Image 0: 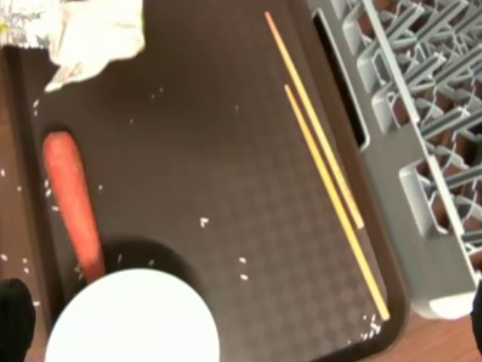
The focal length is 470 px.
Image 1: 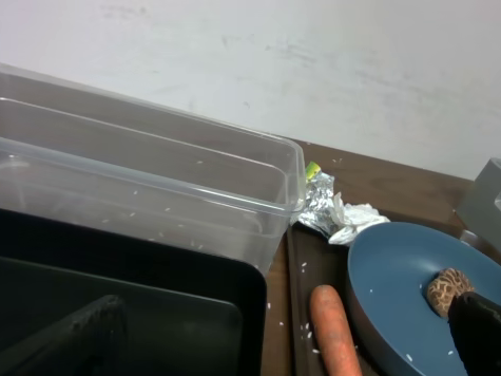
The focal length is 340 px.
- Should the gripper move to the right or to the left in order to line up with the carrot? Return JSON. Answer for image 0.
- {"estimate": "left"}
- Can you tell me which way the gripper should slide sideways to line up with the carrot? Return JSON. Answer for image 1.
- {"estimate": "right"}
